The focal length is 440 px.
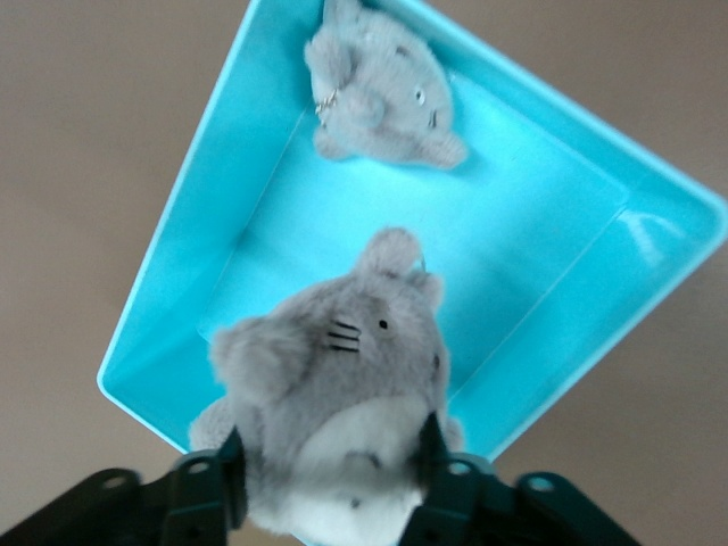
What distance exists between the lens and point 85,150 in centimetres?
37.6

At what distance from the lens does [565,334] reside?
0.854 ft

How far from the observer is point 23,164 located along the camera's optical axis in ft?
1.30

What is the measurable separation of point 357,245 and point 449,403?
0.491ft

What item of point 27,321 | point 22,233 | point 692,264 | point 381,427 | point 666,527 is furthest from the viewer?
point 27,321

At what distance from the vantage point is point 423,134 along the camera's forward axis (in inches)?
9.74

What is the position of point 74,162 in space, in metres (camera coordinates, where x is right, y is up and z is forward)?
(-0.256, 0.101, 0.382)

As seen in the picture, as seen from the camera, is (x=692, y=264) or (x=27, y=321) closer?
(x=692, y=264)

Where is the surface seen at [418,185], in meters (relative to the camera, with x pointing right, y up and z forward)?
(0.036, 0.066, 0.315)

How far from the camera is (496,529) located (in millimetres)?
103

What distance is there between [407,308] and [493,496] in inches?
2.39

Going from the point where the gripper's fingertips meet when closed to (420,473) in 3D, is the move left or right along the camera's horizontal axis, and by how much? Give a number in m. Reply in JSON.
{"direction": "right", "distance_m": 0.027}

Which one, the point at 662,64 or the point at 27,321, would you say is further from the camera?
the point at 27,321

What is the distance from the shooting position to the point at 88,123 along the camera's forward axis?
1.204ft

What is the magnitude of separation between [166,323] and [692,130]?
1.271 feet

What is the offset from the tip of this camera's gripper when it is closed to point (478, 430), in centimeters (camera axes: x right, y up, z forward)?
(8.3, -3.8, 12.3)

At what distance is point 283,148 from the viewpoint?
0.33 metres

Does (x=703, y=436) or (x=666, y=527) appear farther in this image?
(x=666, y=527)

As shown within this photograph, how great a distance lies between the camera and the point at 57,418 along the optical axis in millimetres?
496

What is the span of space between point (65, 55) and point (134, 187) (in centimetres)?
11.3

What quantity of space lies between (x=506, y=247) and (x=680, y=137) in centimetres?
12.1

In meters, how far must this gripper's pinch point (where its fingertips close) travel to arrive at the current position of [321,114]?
0.18

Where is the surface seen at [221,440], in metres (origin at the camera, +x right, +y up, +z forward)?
(-0.050, -0.055, 0.149)

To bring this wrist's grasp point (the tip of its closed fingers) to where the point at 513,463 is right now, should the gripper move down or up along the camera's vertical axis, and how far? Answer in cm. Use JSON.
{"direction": "down", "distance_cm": 9.3}

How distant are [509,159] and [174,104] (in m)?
0.26

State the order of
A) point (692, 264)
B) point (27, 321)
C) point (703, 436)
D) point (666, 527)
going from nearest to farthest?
1. point (692, 264)
2. point (703, 436)
3. point (666, 527)
4. point (27, 321)

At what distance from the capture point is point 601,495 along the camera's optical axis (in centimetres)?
35.4
